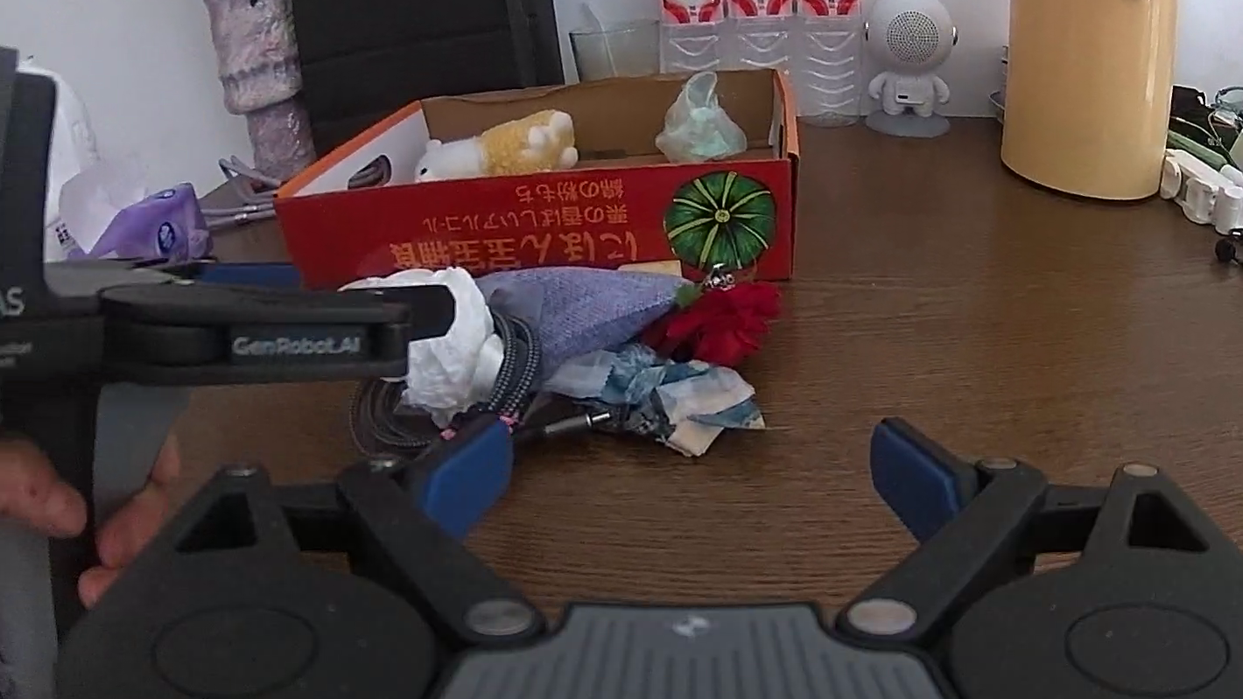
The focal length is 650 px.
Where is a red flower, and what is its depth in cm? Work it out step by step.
Pixel: (723, 326)
Endpoints: (672, 358), (778, 290)
Apparent size = sqrt((778 - 672)^2 + (358 - 290)^2) = 126 px
True size: about 5.1 cm
Depth = focal length * true size / apparent size = 650 * 5.1 / 126 = 26.3 cm
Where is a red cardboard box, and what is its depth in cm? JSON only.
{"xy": [353, 215], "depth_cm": 34.7}
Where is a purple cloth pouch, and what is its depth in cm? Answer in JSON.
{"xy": [164, 227], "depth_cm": 38.9}
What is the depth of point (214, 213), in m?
0.534
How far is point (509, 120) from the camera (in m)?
0.541
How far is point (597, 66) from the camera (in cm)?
57.5
